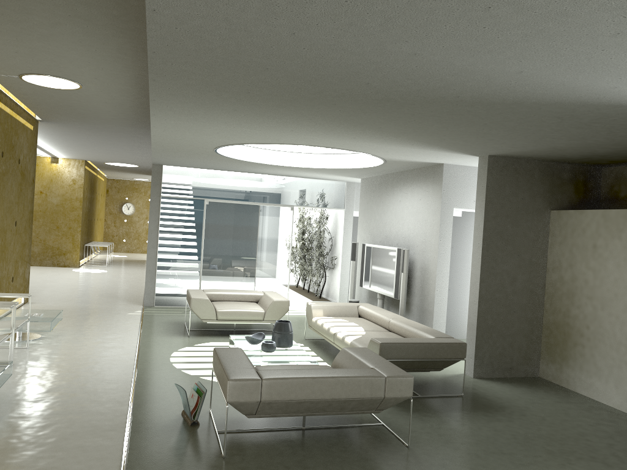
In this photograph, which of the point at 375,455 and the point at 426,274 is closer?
the point at 375,455

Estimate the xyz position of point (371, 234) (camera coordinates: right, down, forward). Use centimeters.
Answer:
(105, -2, 989)

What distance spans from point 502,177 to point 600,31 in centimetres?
417

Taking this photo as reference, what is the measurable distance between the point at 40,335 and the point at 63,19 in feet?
14.7

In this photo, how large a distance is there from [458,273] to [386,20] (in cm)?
578

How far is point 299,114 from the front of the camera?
485 cm

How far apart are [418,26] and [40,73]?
212 inches

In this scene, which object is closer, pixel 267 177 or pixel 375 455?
pixel 375 455

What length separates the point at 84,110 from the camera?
8527 millimetres

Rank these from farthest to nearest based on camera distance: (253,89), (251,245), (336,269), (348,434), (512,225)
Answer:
(336,269), (251,245), (512,225), (348,434), (253,89)

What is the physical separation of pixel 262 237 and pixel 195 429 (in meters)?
6.63

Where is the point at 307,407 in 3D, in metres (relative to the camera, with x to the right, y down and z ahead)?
(-0.04, 1.31, 4.14)

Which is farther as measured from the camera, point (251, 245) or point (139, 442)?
point (251, 245)

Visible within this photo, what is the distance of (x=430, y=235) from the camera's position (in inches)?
306

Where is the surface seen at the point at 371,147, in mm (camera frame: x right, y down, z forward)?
(705, -1051, 6543)

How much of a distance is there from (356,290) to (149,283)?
3.96m

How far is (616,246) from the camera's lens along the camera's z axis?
229 inches

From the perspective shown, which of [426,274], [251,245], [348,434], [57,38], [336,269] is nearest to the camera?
[348,434]

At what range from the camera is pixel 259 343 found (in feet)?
22.0

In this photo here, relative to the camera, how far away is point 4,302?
5.90 m

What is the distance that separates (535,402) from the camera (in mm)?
5722

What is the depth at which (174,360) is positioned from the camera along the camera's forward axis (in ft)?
21.3

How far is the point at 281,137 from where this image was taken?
20.3ft
